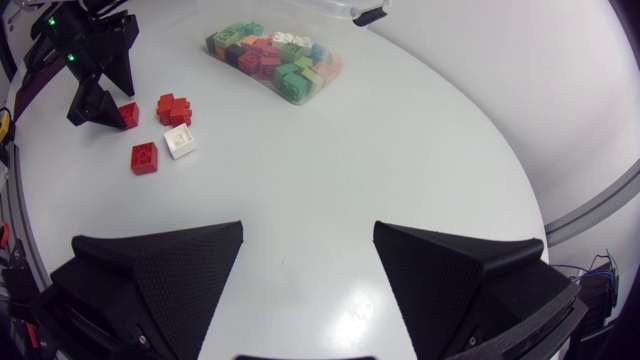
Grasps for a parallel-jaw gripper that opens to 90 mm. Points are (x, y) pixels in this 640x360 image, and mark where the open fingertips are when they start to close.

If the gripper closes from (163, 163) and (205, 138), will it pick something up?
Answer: Yes

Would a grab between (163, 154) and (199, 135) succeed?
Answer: Yes

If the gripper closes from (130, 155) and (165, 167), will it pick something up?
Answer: Yes

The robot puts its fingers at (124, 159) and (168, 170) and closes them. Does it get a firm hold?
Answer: Yes

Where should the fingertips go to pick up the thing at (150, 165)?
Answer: [[129, 165], [164, 157]]

